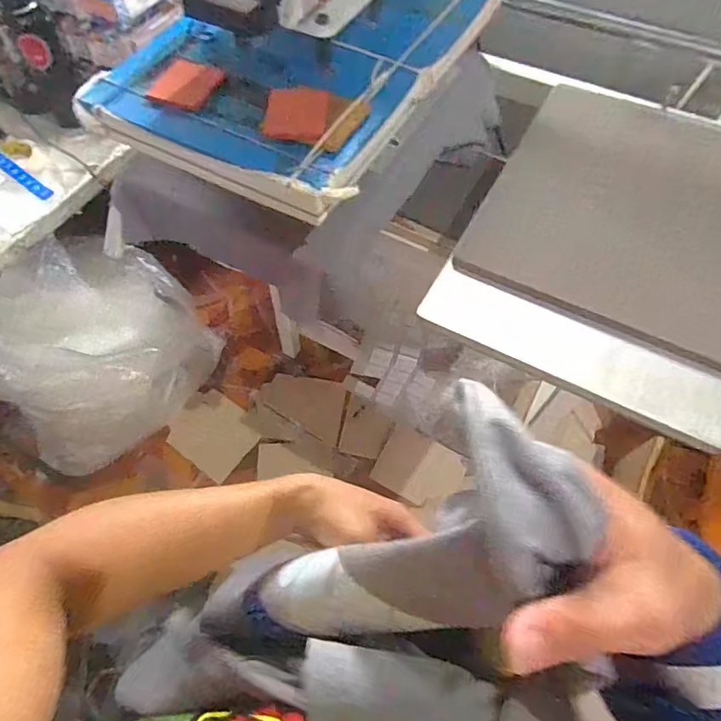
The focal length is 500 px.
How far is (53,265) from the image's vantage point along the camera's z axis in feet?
3.679

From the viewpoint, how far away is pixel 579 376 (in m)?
0.680

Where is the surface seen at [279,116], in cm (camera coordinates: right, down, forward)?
(-10.8, -32.1, 65.2)

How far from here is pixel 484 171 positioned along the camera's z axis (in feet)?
3.089

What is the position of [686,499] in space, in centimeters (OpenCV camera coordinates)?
(75.7, 32.5, 119.9)

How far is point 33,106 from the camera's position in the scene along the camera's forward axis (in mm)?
1054

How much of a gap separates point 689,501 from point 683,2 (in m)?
1.039

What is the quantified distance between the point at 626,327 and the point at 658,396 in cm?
9.8

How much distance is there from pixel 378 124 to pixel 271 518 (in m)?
0.536

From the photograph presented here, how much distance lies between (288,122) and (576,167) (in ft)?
1.478

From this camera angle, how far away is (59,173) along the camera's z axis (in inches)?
39.92

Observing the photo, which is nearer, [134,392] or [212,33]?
[212,33]

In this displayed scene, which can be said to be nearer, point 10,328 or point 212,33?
point 212,33

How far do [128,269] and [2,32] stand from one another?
1.658ft

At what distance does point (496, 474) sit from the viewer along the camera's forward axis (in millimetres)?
211

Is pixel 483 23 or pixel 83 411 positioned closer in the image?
pixel 483 23

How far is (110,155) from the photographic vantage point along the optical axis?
1.019 metres

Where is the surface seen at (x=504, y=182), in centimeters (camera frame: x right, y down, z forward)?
(22.5, -28.1, 80.1)

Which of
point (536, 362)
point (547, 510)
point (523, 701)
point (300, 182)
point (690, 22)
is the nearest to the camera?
point (547, 510)

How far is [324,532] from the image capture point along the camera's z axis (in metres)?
0.399

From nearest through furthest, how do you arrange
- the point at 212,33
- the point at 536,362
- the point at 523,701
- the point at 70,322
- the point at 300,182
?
the point at 523,701
the point at 300,182
the point at 536,362
the point at 212,33
the point at 70,322

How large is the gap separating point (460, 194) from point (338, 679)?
2.746ft

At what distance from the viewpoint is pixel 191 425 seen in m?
1.545
